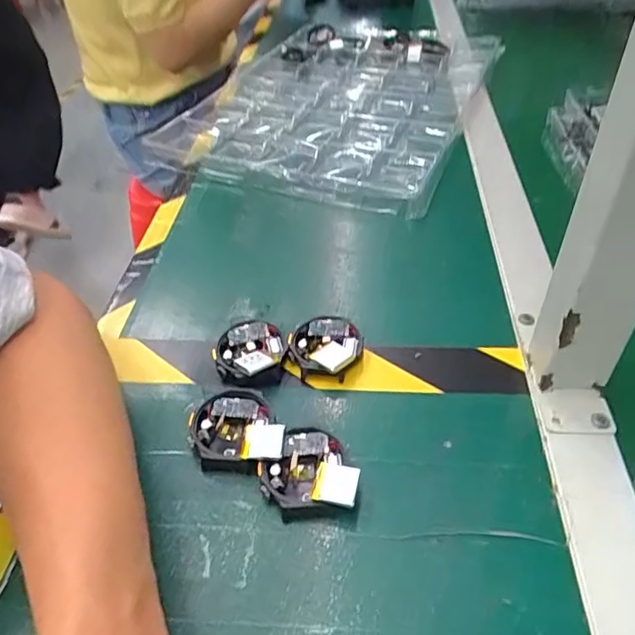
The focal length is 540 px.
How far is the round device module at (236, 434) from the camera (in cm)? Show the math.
Opposite edges: (187, 429), (285, 429)
Physical span ≈ 5.7 cm
Span in pixels = 285 − 187 = 98 px
Depth = focal length × physical span / span in pixels = 540 × 5.7 / 98 = 31.4 cm
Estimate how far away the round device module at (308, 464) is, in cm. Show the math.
Opposite edges: (257, 470), (360, 470)
Physical span ≈ 5.6 cm
Span in pixels = 360 − 257 = 103 px
Depth = focal length × physical span / span in pixels = 540 × 5.6 / 103 = 29.4 cm
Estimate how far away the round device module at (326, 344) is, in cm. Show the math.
Opposite edges: (288, 348), (363, 348)
Physical span ≈ 5.0 cm
Span in pixels = 363 − 288 = 75 px
Depth = focal length × physical span / span in pixels = 540 × 5.0 / 75 = 36.0 cm
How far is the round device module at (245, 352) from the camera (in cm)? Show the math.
Opposite edges: (212, 352), (286, 352)
Physical span ≈ 4.9 cm
Span in pixels = 286 − 212 = 74 px
Depth = focal length × physical span / span in pixels = 540 × 4.9 / 74 = 35.8 cm
